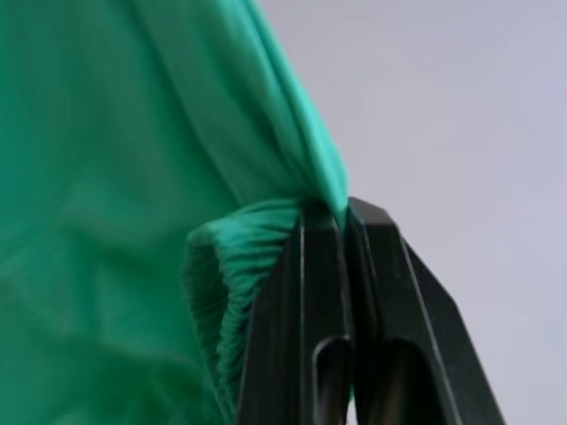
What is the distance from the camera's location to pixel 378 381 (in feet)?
0.223

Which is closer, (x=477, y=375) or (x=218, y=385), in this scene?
(x=477, y=375)

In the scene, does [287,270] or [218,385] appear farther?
[218,385]

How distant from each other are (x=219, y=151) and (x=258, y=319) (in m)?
0.047

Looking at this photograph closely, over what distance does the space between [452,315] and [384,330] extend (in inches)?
0.42

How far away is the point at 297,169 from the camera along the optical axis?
0.083 meters

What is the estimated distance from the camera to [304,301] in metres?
0.060

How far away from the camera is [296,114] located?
7.8 centimetres

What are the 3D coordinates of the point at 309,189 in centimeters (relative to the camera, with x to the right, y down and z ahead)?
(0.5, -0.5, 8.4)

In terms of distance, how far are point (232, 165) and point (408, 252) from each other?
45 mm

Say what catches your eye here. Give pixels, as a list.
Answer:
- shorts (102, 213)

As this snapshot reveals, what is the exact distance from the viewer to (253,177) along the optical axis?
0.090m

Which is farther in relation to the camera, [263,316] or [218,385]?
[218,385]

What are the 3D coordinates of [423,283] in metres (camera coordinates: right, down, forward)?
(0.022, 0.011, 0.064)

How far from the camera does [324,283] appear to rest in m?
0.062

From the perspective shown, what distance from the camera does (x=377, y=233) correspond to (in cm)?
7.0

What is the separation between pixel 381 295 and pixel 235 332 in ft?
0.091

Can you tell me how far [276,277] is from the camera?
0.065 meters
